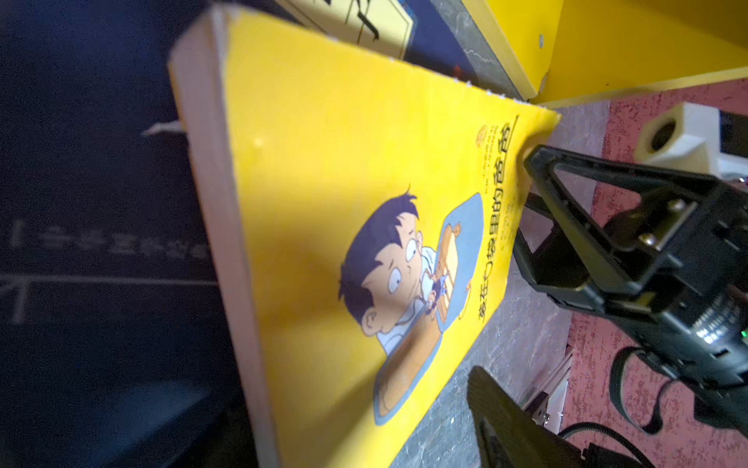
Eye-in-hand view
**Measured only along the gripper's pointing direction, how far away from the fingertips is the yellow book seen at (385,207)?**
0.7 inches

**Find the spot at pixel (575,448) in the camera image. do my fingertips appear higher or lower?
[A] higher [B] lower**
A

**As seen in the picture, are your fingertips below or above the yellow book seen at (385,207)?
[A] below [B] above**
A

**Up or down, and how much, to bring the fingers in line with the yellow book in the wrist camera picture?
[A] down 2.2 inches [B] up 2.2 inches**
B

